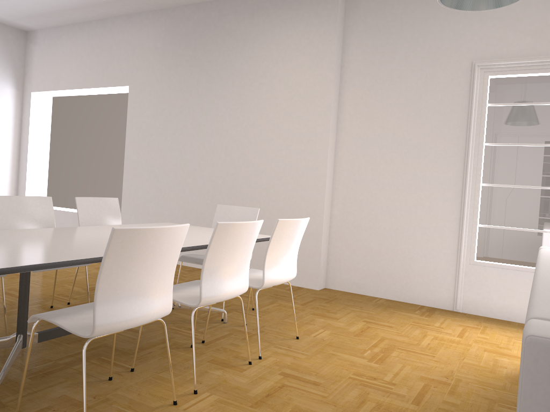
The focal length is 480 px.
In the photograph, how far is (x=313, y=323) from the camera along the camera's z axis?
403 cm

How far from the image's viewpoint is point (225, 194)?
6.04 meters

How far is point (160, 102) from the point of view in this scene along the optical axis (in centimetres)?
662

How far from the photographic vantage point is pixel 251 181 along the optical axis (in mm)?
5853

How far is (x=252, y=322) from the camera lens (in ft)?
12.9

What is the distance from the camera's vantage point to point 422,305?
498cm

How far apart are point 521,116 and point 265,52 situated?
9.59 feet

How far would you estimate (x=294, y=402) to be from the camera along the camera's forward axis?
253 centimetres

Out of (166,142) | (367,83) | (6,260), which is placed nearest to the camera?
(6,260)

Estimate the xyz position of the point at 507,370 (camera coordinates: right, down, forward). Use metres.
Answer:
(1.57, 1.18, 3.22)

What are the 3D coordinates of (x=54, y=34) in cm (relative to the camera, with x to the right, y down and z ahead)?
(-361, -265, 780)

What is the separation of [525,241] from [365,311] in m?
1.68

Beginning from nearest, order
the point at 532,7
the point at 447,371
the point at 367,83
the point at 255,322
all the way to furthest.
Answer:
the point at 447,371 → the point at 255,322 → the point at 532,7 → the point at 367,83

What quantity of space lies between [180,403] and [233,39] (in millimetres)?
4700

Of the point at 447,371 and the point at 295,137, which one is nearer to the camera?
the point at 447,371

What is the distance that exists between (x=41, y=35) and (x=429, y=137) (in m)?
6.62

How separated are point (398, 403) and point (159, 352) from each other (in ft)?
5.02

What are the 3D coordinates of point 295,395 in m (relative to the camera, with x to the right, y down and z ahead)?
(0.11, 1.10, 2.62)

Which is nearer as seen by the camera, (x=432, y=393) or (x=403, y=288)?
(x=432, y=393)

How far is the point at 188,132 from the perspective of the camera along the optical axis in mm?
6354

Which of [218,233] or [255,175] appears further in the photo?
[255,175]

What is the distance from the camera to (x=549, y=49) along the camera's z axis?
4.45 m

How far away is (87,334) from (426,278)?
12.5 feet
